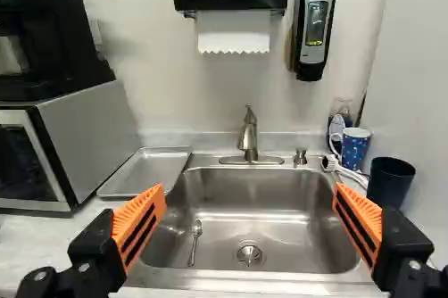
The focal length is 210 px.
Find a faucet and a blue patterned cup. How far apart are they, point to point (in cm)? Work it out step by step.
Faucet: at (251, 136), depth ≈ 63.5 cm
Blue patterned cup: at (356, 148), depth ≈ 73.3 cm
Difference across the image ≈ 36.8 cm
Depth difference = 73.3 - 63.5 = 9.8 cm
Distance = sqrt(difference across the image^2 + depth difference^2) = sqrt(36.8^2 + 9.8^2) = 38.1 cm
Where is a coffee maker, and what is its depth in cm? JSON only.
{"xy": [33, 25], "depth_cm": 52.6}
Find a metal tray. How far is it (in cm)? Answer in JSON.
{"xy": [145, 173], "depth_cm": 78.6}
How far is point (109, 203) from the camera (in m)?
0.653
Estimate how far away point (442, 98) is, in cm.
44.2
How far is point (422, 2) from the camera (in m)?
0.500
